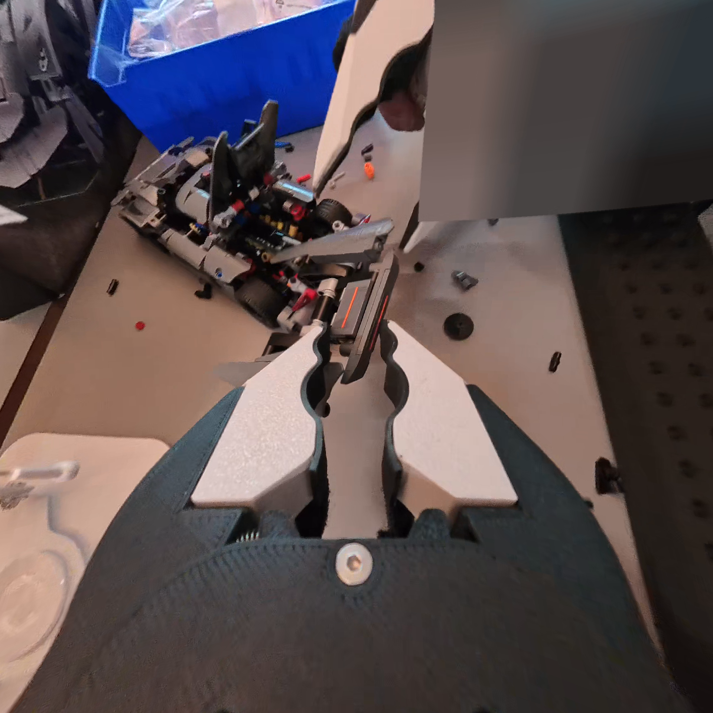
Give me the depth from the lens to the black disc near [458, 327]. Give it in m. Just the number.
0.253
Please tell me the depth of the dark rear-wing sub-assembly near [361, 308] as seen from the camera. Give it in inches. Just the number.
5.7
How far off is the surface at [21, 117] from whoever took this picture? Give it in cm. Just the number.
28.3
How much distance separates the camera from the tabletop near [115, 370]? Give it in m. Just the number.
0.282
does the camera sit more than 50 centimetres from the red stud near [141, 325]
No.
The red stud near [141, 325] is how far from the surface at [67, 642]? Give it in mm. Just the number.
310
